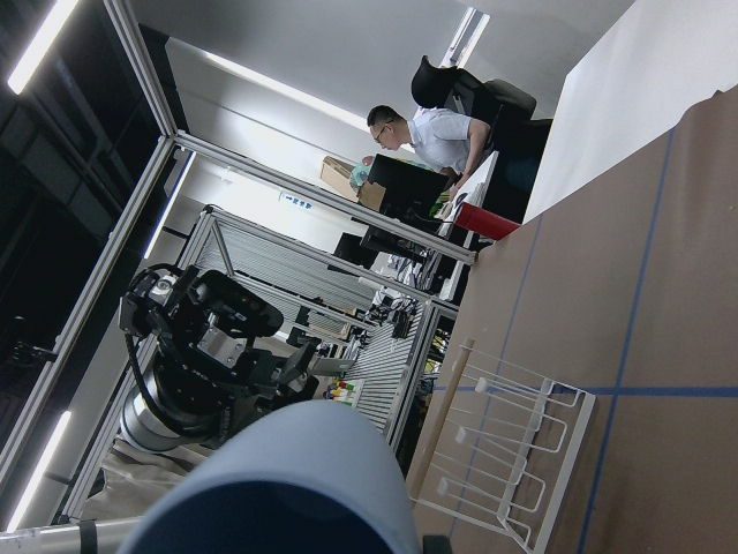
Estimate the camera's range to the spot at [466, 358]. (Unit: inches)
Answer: 29.9
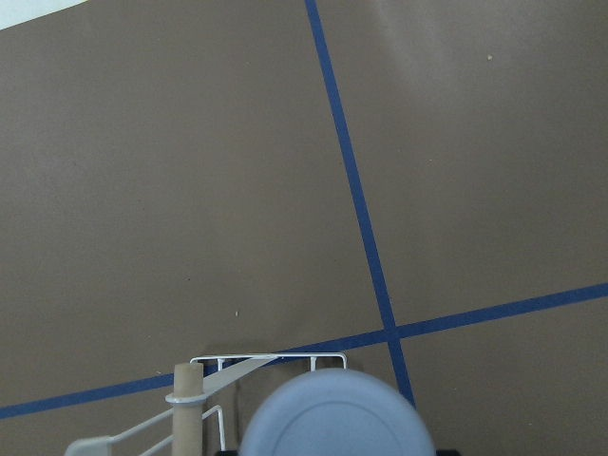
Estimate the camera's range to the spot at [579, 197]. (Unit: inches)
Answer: 14.1
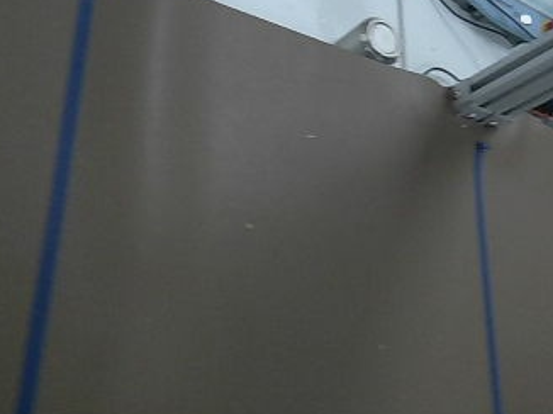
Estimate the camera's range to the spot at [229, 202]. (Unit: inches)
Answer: 23.3
